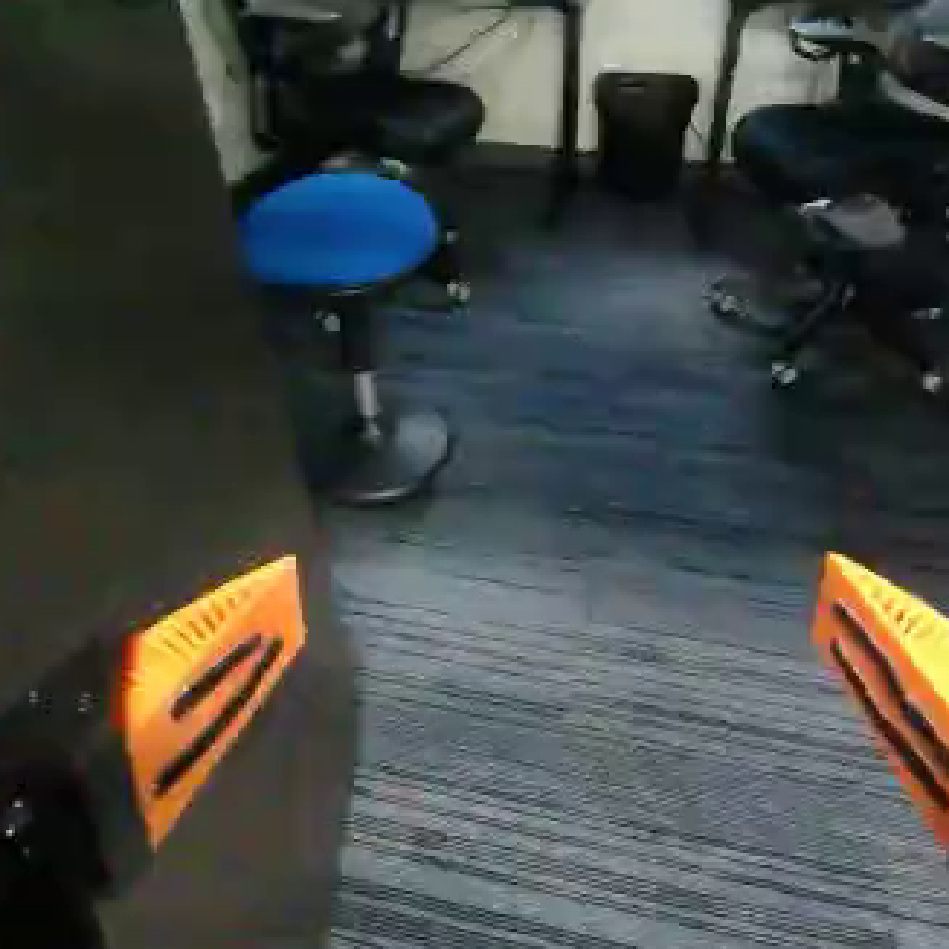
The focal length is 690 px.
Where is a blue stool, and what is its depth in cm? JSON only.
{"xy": [332, 242], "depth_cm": 108.3}
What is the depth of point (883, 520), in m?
1.378
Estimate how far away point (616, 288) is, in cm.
210.4
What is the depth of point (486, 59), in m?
2.683
